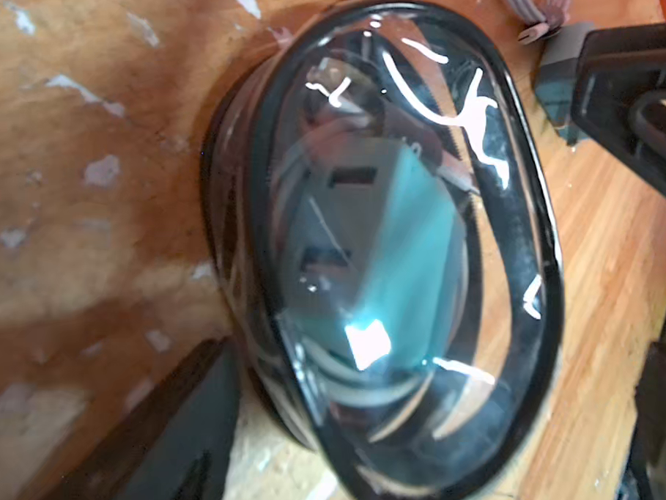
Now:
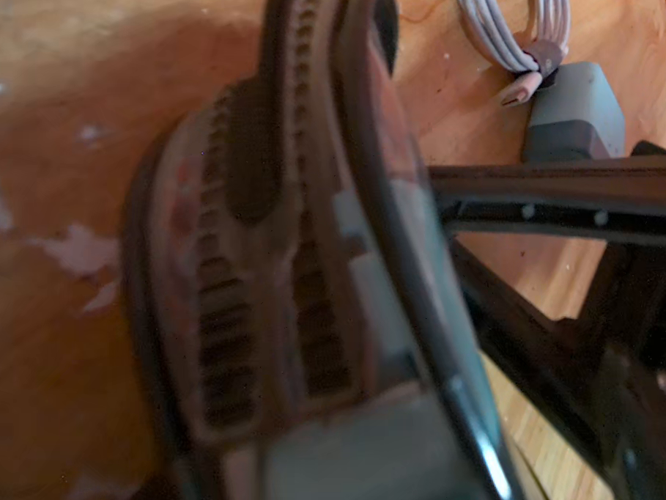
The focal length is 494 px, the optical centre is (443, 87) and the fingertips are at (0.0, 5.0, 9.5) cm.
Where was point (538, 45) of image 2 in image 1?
[546, 7]
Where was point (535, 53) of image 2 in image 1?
[544, 10]
